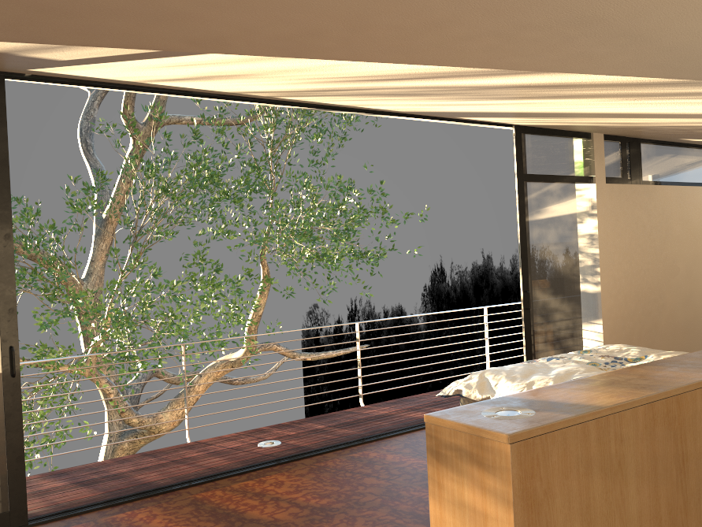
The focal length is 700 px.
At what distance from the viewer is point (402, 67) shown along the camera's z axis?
288 cm

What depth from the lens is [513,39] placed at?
2.47 meters

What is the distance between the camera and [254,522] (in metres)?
3.76

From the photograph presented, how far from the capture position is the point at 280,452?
16.5ft

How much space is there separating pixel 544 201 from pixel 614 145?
1252 mm

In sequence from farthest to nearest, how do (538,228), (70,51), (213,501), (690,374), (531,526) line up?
(538,228)
(213,501)
(70,51)
(690,374)
(531,526)

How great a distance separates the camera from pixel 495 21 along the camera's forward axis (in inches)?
91.1

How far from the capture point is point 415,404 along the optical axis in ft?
20.7

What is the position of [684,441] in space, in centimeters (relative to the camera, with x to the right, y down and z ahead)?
(98, 53, 202)

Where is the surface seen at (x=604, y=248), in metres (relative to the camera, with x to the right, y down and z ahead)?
(2.51, -0.15, 6.77)

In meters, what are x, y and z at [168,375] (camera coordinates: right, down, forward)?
(-3.82, 2.34, 14.79)

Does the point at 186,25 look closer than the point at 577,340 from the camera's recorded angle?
Yes

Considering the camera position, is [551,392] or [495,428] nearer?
[495,428]

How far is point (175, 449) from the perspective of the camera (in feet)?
17.4

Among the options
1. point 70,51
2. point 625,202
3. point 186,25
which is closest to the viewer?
point 186,25

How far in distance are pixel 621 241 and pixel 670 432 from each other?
17.4 ft

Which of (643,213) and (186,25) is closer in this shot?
(186,25)

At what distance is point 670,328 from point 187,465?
208 inches

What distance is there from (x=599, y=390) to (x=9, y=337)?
3169 millimetres

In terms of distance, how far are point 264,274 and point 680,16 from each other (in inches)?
366

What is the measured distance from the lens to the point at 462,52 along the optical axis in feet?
8.60

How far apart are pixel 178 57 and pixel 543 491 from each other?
88.1 inches

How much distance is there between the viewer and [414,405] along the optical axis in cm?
629
